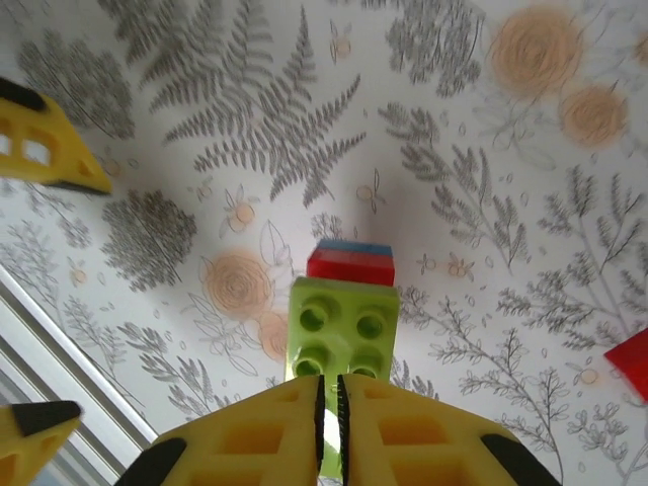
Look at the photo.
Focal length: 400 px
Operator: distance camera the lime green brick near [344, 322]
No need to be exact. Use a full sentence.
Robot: The lime green brick near [344, 322] lies at roughly 5 inches from the camera.
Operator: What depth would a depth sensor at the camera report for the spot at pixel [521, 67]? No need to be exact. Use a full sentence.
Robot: In camera coordinates, the spot at pixel [521, 67] has a depth of 7 inches.
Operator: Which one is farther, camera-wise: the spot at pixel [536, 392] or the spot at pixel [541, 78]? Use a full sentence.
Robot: Ranking the spot at pixel [536, 392] and the spot at pixel [541, 78] by depth, the farther comes out as the spot at pixel [536, 392].
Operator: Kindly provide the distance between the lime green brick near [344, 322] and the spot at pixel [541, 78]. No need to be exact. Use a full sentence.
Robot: Between the lime green brick near [344, 322] and the spot at pixel [541, 78], the distance is 6 inches.
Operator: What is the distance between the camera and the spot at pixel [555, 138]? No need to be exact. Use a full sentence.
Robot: From the lens, the spot at pixel [555, 138] is about 8 inches away.
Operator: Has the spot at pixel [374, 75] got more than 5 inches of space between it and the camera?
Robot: Yep
